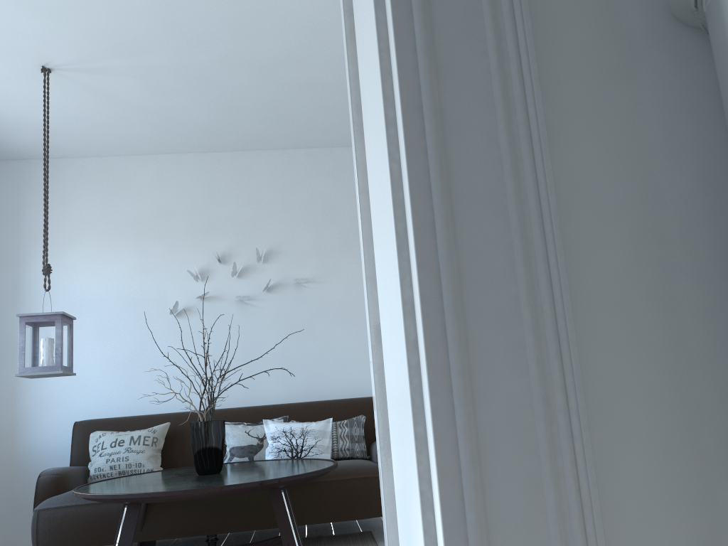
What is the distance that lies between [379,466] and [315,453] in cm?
311

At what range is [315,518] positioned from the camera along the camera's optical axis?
354cm

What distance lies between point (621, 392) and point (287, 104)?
384 centimetres

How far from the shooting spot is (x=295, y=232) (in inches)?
191

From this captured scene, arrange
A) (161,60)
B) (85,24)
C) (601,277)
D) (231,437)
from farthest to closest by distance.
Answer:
(231,437) → (161,60) → (85,24) → (601,277)

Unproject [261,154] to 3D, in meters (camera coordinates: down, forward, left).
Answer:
(-1.02, 4.96, 0.80)

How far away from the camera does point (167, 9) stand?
317 cm

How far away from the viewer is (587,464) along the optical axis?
2.25 feet

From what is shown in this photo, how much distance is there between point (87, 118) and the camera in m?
4.22

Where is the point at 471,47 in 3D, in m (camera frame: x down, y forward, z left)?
(-0.29, 0.78, -0.13)

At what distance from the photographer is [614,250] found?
31.6 inches

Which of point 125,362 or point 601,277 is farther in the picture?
point 125,362

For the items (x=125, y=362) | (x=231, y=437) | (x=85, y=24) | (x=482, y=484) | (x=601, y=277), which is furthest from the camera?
(x=125, y=362)

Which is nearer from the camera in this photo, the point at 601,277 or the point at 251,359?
the point at 601,277

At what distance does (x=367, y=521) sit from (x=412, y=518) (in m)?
3.80

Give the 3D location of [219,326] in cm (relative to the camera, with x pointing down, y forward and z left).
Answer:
(31, 467, 107)

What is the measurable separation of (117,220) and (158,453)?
1794 millimetres

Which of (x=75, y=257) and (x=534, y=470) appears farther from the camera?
(x=75, y=257)

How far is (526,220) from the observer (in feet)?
2.43

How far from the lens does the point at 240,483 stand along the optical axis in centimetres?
267

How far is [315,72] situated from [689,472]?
140 inches

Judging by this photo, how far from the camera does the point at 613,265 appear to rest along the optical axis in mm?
797

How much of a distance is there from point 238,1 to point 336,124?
5.11ft
